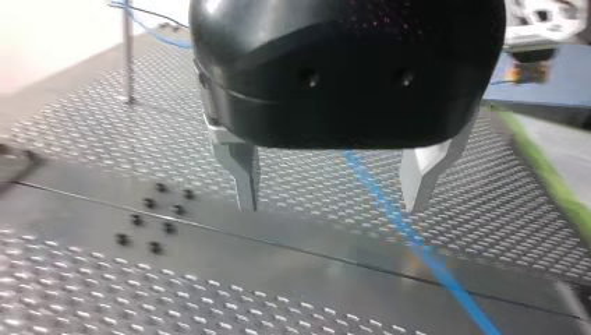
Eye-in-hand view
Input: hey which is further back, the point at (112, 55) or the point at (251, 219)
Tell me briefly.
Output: The point at (112, 55).
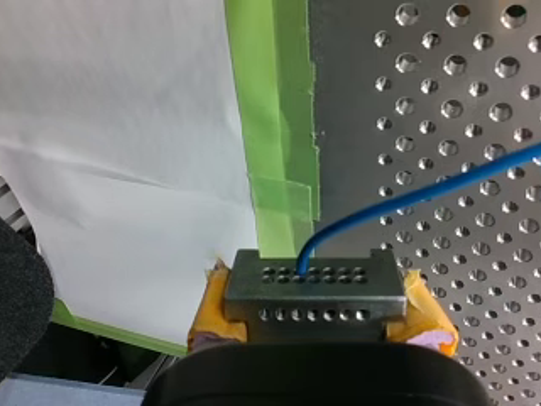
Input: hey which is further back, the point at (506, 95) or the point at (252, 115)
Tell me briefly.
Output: The point at (252, 115).
